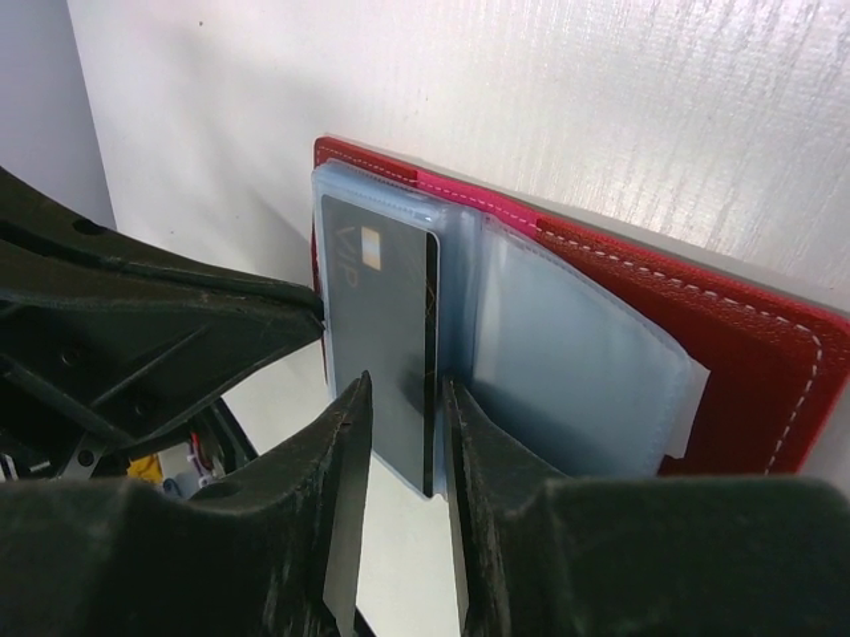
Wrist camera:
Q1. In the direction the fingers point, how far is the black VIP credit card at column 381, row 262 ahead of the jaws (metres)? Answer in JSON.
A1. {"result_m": 0.026}

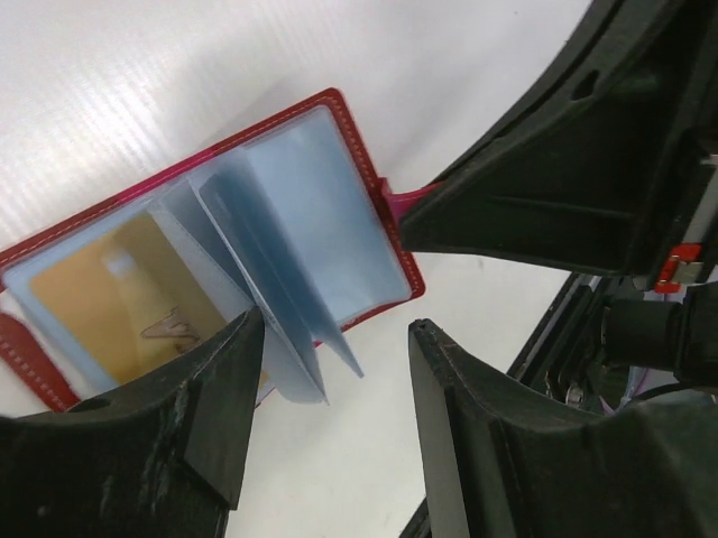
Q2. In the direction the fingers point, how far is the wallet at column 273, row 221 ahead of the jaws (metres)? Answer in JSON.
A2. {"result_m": 0.030}

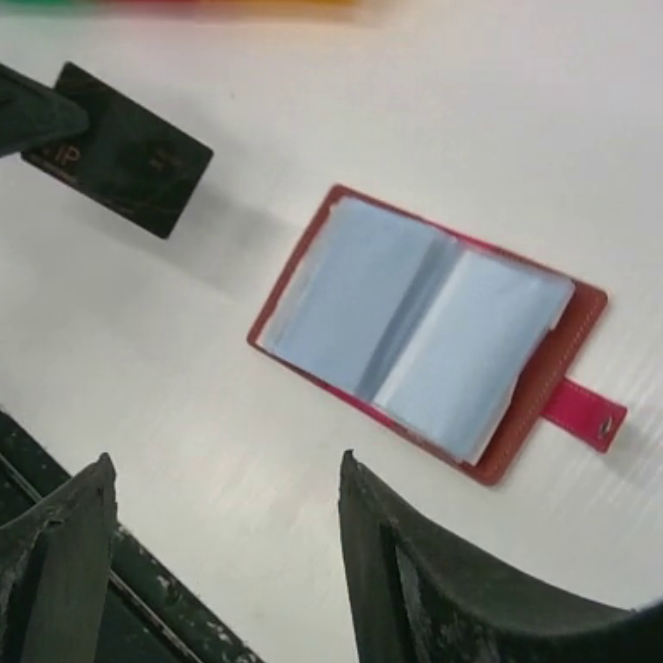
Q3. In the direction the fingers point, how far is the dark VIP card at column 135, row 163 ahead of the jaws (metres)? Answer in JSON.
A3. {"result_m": 0.232}

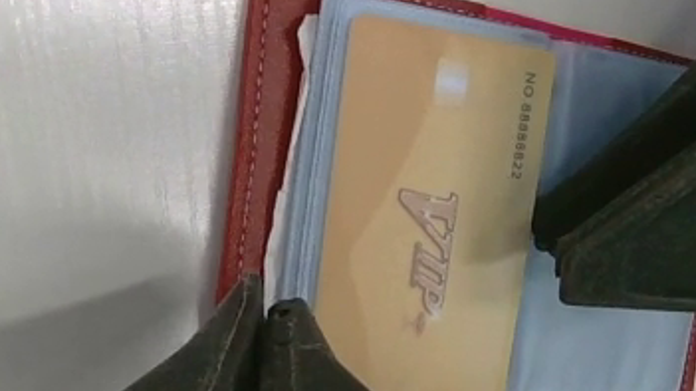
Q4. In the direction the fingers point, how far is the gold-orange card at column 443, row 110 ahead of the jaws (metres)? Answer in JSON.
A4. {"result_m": 0.047}

